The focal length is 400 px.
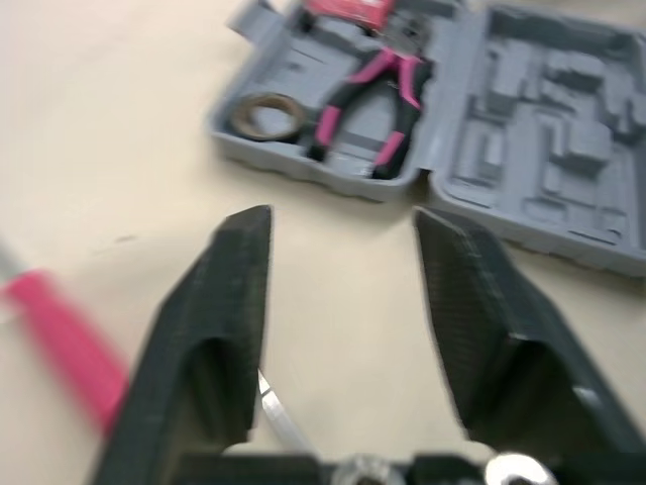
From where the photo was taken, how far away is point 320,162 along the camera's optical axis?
0.22m

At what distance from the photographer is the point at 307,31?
0.28 meters

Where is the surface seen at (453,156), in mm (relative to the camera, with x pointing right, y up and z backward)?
(72, 48, -219)

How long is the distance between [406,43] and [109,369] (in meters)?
0.25

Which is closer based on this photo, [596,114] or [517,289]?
[517,289]

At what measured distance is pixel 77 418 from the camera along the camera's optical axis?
15.9 centimetres

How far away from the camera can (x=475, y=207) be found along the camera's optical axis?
0.649ft

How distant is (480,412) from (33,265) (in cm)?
21.6

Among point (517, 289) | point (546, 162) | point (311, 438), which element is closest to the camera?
point (517, 289)

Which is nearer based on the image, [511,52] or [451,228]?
[451,228]

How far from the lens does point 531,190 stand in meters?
0.21

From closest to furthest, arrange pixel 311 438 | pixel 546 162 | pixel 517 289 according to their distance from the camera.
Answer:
pixel 517 289, pixel 311 438, pixel 546 162

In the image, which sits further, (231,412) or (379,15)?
(379,15)

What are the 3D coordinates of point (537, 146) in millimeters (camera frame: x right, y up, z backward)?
(126, 57, -232)

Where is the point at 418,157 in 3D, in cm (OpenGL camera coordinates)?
(5.0, 4.5, -21.1)

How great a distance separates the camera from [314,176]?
216mm

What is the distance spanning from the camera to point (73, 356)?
0.525 feet

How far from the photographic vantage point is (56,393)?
0.540 ft

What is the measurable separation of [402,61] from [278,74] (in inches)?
3.14

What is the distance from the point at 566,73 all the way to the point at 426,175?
4.80 inches

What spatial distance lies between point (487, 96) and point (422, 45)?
56 millimetres

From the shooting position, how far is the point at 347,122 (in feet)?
0.77

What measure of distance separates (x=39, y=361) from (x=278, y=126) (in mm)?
165
